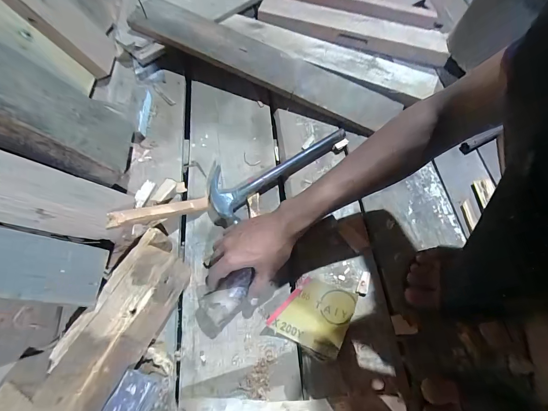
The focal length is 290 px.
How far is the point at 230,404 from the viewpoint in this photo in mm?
377

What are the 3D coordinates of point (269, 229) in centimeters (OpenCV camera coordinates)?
(-0.6, 3.4, 40.2)

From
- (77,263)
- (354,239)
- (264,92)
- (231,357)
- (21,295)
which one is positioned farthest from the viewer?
(264,92)

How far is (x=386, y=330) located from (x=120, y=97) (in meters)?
0.74

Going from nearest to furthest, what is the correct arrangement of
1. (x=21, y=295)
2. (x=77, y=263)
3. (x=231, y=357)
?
(x=21, y=295) < (x=77, y=263) < (x=231, y=357)

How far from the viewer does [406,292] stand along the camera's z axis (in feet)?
1.56

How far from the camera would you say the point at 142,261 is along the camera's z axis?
1.422ft

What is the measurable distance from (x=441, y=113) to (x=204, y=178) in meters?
0.42

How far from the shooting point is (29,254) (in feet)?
1.18

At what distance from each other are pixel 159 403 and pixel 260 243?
0.893 ft

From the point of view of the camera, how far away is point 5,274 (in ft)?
1.12

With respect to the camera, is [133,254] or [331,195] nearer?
[331,195]

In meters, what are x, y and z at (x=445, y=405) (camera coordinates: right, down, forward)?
(0.228, 0.267, 0.383)

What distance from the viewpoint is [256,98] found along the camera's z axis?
0.66 meters

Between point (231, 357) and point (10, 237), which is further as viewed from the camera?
point (231, 357)

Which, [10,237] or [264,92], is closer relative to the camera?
[10,237]

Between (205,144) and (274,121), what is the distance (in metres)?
0.16

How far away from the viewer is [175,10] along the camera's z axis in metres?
0.68

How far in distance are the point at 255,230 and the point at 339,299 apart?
0.608 feet

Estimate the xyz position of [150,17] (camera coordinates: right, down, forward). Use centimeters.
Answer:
(-29.1, -44.3, 67.9)

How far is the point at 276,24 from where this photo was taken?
721mm

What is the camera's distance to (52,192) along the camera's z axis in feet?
1.29

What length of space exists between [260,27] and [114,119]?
0.42 metres
